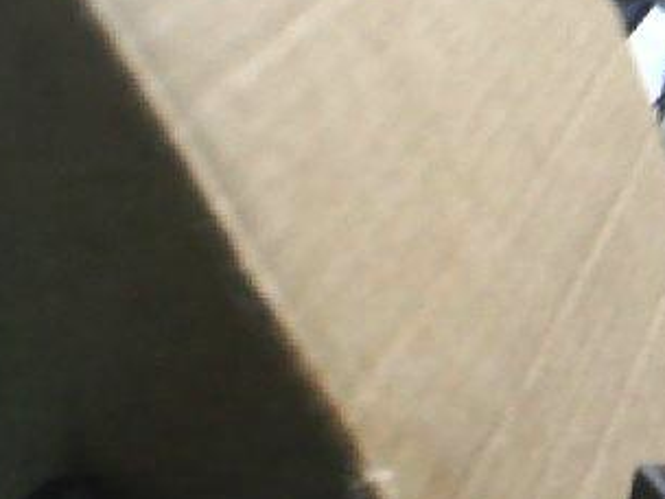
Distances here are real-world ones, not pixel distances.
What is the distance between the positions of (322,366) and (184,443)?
0.69 inches

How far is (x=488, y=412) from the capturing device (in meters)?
0.13

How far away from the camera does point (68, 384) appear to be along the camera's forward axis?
11.2 centimetres

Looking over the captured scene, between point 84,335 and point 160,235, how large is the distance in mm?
16

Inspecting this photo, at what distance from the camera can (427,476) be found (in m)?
0.12

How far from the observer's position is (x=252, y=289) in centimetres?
10.0

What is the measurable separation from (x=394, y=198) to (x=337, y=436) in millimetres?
31

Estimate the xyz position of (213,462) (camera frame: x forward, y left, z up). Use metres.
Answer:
(0.111, 0.012, -0.022)

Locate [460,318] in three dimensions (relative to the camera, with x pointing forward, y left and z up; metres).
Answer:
(0.132, -0.016, -0.008)

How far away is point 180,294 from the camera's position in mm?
102

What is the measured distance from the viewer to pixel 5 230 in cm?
10.5

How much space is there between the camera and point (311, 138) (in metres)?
0.11

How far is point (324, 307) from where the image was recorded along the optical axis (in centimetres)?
10.8

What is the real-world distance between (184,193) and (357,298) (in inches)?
0.99

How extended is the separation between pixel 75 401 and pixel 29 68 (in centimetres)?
3.6

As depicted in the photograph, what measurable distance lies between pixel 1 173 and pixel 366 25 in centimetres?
4.7

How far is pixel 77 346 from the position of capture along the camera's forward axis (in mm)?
109

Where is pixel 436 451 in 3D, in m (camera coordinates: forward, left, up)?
(0.120, -0.012, -0.023)
